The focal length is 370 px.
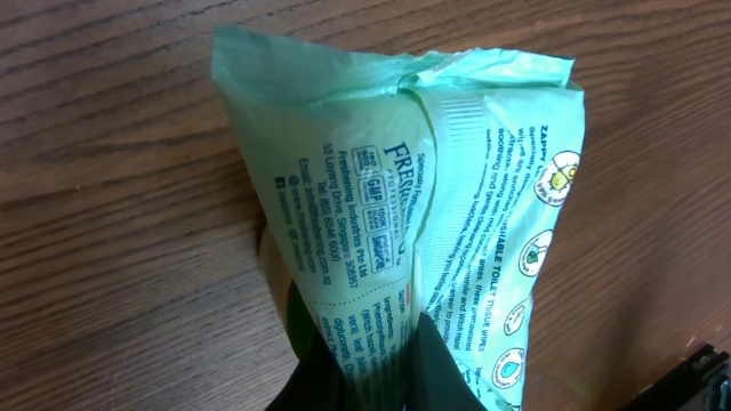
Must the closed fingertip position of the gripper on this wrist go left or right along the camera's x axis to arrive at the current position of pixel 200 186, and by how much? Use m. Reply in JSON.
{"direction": "left", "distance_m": 0.070}

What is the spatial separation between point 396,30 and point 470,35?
43 millimetres

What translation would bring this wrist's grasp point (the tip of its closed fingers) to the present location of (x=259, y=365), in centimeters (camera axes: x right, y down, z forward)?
(-5.5, 4.9, 9.7)

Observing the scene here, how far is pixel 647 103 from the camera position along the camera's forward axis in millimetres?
263

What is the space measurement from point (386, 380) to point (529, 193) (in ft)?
0.172

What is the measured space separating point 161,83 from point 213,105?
2.0cm

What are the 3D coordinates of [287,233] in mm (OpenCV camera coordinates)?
(-13, 5, 62)

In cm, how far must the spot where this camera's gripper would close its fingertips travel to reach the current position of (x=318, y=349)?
3.2

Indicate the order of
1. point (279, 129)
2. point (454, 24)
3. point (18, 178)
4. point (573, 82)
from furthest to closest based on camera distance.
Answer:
1. point (573, 82)
2. point (454, 24)
3. point (18, 178)
4. point (279, 129)

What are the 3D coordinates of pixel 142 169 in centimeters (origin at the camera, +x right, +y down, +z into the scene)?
(-9.0, -1.5, 14.8)

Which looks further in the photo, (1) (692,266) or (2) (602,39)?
(1) (692,266)

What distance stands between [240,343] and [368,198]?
156 millimetres

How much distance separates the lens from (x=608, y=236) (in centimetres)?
28.5

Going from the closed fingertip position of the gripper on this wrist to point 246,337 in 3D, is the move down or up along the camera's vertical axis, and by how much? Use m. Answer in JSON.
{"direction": "down", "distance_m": 0.032}

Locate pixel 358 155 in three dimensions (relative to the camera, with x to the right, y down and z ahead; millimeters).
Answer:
(-1, -8, 60)

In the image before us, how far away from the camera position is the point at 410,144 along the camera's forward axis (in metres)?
0.066

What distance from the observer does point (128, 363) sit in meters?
0.166

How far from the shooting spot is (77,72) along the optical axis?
13.2cm

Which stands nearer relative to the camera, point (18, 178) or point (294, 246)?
point (294, 246)

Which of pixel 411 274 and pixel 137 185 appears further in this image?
pixel 137 185

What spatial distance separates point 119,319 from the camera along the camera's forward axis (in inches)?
6.27

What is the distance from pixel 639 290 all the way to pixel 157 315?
0.370 metres

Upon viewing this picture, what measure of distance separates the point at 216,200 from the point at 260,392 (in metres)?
0.108

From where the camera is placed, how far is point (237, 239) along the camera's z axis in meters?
0.171

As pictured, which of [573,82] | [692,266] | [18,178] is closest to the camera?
[18,178]

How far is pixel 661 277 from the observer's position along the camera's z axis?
0.334 m

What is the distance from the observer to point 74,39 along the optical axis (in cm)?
13.0
